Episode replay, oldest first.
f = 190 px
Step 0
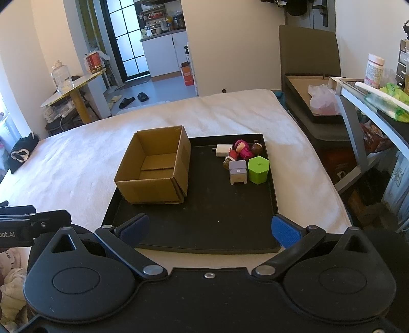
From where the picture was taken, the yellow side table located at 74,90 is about 0.807m away.
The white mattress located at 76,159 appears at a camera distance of 0.680m.
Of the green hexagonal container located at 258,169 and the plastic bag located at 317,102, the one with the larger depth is the plastic bag.
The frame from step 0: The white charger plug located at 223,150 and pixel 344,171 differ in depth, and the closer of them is the white charger plug located at 223,150.
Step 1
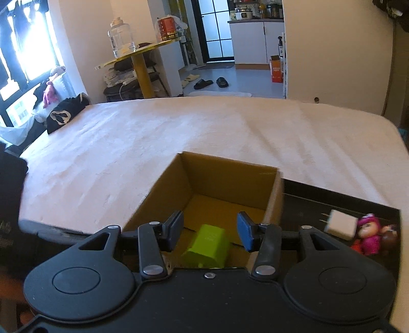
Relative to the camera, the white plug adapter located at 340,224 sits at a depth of 0.227m.
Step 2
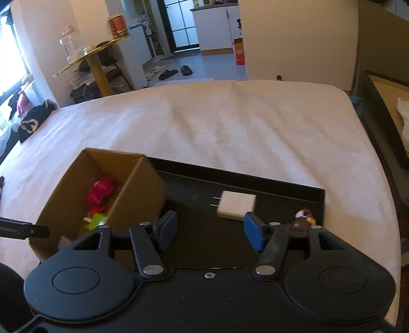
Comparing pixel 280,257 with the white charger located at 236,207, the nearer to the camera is pixel 280,257.
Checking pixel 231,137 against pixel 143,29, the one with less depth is pixel 231,137.
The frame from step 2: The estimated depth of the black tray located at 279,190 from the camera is 0.258m.
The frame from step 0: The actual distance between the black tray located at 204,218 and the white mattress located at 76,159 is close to 0.650m.
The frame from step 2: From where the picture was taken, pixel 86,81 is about 1.228m away.
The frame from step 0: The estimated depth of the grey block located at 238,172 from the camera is 0.435m.
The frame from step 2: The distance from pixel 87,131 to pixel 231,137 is 0.501m.
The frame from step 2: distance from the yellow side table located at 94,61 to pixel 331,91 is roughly 1.195m
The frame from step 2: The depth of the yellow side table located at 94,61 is 0.847m.
